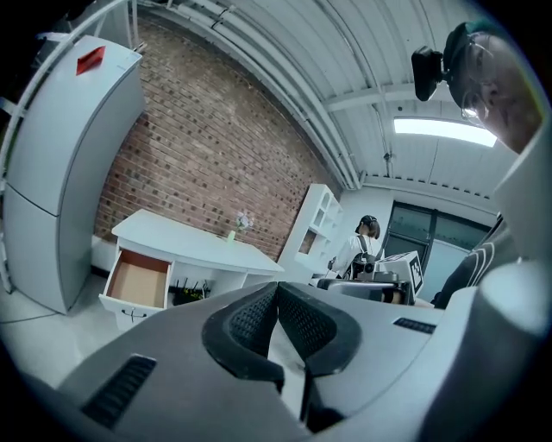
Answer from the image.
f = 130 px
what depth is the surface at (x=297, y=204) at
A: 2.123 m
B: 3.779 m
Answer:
A: 2.123 m
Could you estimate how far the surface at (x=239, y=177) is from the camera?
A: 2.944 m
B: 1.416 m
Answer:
B: 1.416 m
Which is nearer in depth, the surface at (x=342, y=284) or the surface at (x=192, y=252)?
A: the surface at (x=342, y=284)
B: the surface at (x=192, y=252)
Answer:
A: the surface at (x=342, y=284)
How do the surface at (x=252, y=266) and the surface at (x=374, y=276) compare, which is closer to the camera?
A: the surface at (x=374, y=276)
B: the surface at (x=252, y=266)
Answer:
A: the surface at (x=374, y=276)
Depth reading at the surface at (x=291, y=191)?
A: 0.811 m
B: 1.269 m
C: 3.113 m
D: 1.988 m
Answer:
D: 1.988 m
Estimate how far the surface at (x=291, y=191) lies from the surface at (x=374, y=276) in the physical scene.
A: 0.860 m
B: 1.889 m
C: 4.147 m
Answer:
B: 1.889 m
